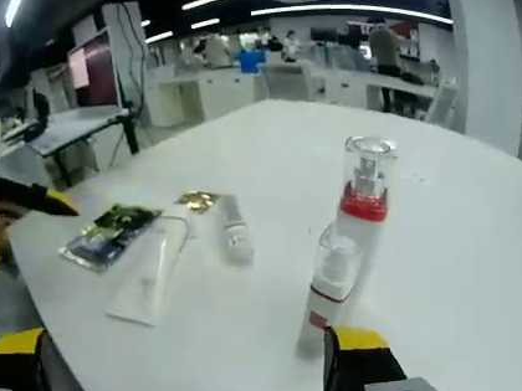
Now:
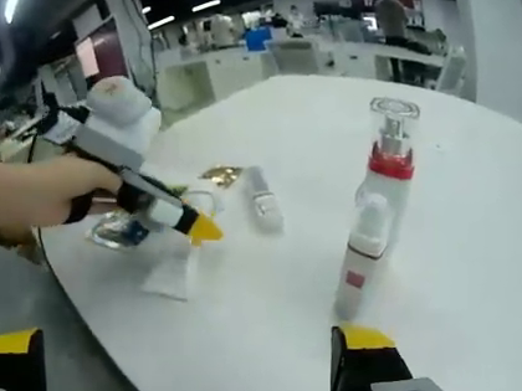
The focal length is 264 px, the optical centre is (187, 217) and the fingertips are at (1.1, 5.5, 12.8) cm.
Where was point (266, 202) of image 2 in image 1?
[238, 233]
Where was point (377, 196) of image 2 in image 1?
[344, 240]
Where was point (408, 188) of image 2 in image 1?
[380, 228]
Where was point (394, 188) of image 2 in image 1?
[365, 229]
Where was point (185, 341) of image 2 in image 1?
[149, 366]
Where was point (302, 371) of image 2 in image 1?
out of view
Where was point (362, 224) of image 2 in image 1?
[326, 266]
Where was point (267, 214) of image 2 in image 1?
[238, 245]
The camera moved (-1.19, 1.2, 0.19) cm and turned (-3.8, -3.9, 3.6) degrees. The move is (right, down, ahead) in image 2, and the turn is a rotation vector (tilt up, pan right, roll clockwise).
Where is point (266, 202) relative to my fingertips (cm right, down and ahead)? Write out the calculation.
Same point in image 1: (238, 233)
Lens distortion: small
With the camera's turn undone = (238, 233) rotated by (3.8, 3.9, -3.6) degrees = (257, 212)
Shift in y = 212 − 202 = 10 px
Pixels from centre = 212 − 217 = -5 px
Depth = (focal length × move down − pixels from centre × move ahead) / shift = (264 × 1.2 − (-5) × 0.19) / 10 = (316.8 − (-0.95)) / 10 = 317.75 / 10 = 31.8 cm
Right of the camera ≈ 9.9 cm
Down from the camera ≈ -1.8 cm
From the fingertips = (right, down, depth) − fingertips = (9.9, -1.8, 31.8) − (1.1, 5.5, 12.8) = (8.8, -7.3, 19.0) cm
If I closed now, would that point be between the fingertips? no
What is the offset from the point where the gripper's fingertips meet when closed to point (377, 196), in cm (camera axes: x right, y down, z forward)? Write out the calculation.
Same point in image 1: (344, 240)
Lens distortion: too large to triangulate
Depth by eye ≈ 13.6 cm
Right of the camera ≈ 12.1 cm
Down from the camera ≈ -1.3 cm
From the fingertips = (right, down, depth) − fingertips = (12.1, -1.3, 13.6) − (1.1, 5.5, 12.8) = (11.0, -6.8, 0.8) cm
If I closed now, would that point be between the fingertips? no
